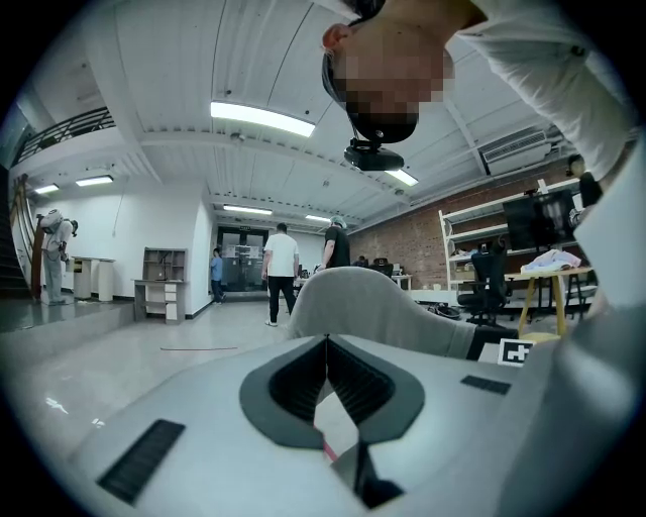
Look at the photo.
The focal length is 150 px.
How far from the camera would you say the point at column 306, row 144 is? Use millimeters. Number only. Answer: 2157
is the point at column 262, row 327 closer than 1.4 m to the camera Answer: no
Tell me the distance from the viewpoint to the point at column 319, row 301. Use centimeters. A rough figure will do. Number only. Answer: 31
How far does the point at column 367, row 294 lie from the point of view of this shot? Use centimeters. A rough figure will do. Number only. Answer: 37
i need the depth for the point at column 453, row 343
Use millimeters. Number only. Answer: 278
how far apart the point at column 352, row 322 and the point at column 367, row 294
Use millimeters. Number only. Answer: 82
